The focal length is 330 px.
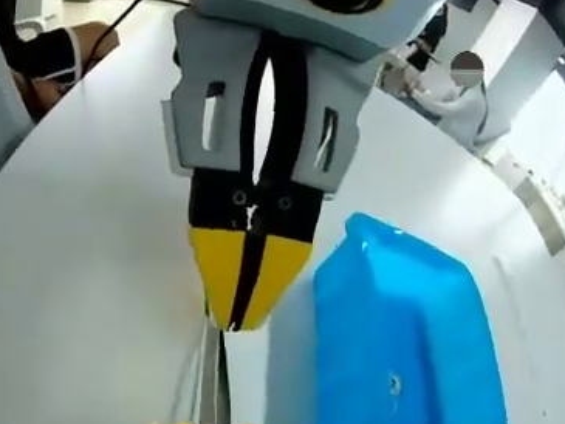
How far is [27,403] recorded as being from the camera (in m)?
0.08

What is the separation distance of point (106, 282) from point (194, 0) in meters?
0.13

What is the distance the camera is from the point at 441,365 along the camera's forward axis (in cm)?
19.7

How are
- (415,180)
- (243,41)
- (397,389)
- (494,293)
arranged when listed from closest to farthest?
(243,41) < (397,389) < (494,293) < (415,180)

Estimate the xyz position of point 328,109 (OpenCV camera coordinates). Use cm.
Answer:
(2.0, -4.2, 12.7)

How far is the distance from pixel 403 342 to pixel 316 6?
0.20 metres

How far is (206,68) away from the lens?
0.11 meters

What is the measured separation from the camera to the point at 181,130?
0.359ft

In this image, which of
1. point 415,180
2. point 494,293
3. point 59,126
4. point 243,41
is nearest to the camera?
point 243,41

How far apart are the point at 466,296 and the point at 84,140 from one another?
29.6cm

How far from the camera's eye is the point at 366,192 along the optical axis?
0.32 m

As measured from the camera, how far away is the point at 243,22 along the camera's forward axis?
10.6cm

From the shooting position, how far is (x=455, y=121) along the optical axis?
199.7cm

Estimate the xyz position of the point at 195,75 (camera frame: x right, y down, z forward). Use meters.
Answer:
(-0.028, -0.050, 0.108)

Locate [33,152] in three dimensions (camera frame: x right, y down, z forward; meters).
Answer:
(-0.162, -0.050, 0.173)

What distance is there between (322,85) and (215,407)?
133mm

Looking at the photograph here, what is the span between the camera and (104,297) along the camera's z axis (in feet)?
0.44

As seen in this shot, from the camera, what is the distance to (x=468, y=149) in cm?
204.2

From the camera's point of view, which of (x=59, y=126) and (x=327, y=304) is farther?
(x=59, y=126)

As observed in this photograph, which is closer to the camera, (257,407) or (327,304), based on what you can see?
(257,407)

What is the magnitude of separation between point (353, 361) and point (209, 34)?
0.485 ft

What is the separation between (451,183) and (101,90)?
50.9 cm

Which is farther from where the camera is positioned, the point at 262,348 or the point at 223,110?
the point at 262,348
